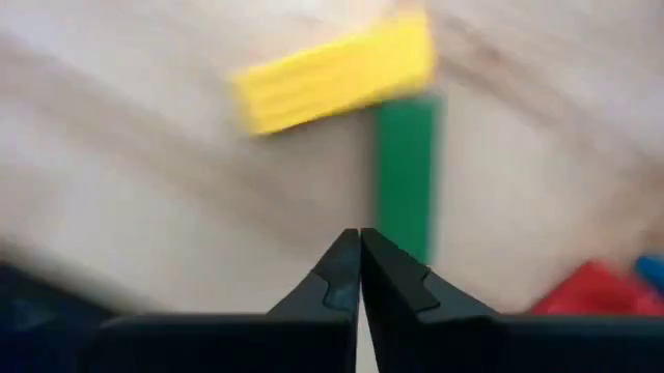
the yellow bar located at [332, 73] depth estimate = 11.8 centimetres
greater camera distance (the green bar located at [405, 176], the red block located at [591, 290]) = The red block
estimated 3D distance, the surface at [146, 89] to the yellow bar located at [332, 73] = 7.3 centimetres
estimated depth of the surface at [545, 197] = 14.9 centimetres
d_depth(the surface at [512, 198], the surface at [70, 42]) = 2.6 centimetres
